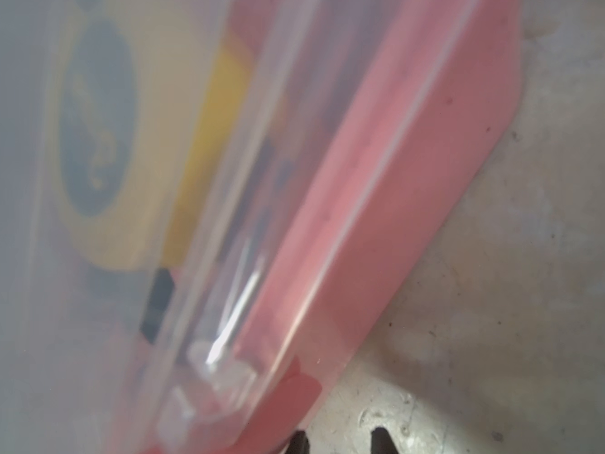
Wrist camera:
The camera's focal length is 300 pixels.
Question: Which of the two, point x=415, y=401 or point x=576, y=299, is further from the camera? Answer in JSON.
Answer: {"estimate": "point x=415, y=401"}

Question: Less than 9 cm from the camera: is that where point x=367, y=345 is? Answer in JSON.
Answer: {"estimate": false}

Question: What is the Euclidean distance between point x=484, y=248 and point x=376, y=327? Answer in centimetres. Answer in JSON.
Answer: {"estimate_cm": 4.7}

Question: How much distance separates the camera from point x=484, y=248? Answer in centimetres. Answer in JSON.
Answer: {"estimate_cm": 8.8}

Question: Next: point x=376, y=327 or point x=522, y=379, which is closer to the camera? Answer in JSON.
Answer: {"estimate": "point x=522, y=379"}

